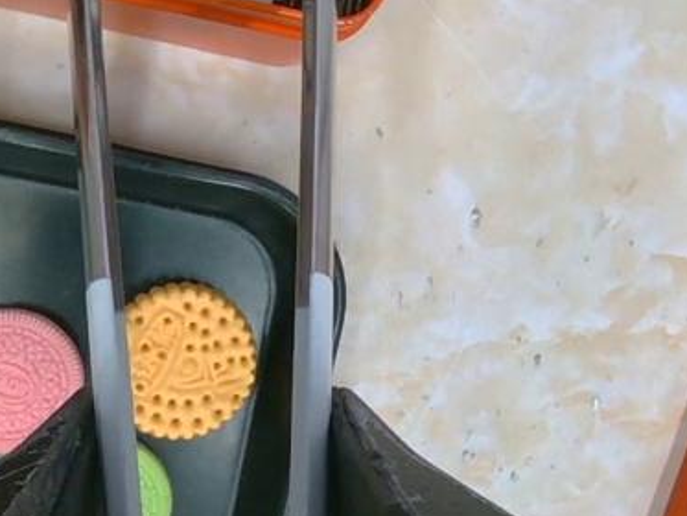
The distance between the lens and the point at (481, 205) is 27.7 cm.
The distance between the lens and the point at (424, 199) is 27.0 cm.
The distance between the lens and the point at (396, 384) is 27.4 cm.
